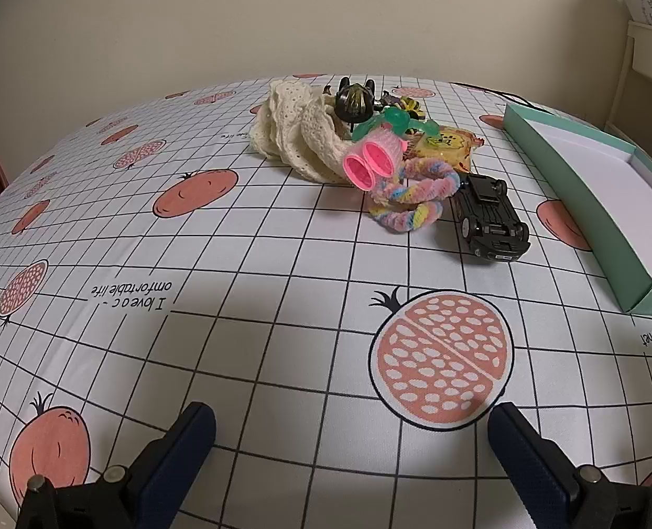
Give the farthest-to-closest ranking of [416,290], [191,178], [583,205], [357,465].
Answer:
[191,178], [583,205], [416,290], [357,465]

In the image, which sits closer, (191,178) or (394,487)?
(394,487)

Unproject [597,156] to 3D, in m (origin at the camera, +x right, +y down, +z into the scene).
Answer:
(0.341, -0.160, 0.289)

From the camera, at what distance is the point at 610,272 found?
14.2 cm

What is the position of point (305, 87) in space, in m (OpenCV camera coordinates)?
(-0.019, -0.150, 0.241)

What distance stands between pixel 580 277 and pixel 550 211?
0.229 feet

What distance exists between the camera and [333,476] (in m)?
0.093

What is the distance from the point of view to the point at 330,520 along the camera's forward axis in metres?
0.082

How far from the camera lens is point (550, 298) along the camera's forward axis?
141 mm

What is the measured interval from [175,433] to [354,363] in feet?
0.244

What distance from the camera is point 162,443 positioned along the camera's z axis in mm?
77

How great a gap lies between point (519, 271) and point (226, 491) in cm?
17.8

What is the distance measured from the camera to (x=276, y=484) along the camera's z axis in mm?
92

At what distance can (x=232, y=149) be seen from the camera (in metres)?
0.296

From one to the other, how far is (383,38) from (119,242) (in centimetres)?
60.7

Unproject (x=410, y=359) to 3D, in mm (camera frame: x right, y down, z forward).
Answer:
(34, 38, 124)

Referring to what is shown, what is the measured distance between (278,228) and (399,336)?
3.93 inches

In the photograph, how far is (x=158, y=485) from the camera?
62 mm

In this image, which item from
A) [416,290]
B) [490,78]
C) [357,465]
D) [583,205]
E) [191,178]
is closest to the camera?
[357,465]

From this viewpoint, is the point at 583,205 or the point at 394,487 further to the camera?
the point at 583,205

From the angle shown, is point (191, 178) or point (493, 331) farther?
point (191, 178)

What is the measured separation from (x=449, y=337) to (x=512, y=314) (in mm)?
38

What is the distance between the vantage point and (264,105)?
0.261m
